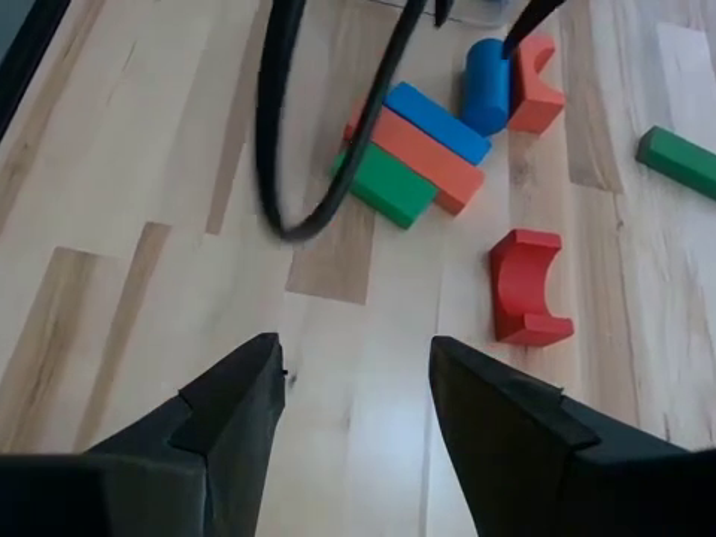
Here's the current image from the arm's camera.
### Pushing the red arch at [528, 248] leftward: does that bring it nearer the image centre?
yes

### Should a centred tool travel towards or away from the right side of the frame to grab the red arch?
towards

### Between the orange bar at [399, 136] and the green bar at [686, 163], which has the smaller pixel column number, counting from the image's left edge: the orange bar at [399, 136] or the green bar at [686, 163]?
the orange bar

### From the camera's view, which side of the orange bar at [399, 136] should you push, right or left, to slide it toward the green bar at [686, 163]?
left

